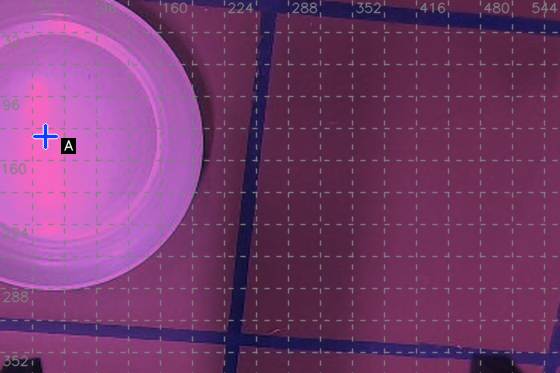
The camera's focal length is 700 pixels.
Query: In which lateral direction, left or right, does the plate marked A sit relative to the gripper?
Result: Left
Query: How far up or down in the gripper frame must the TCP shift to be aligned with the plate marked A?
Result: Up by 1.7 cm
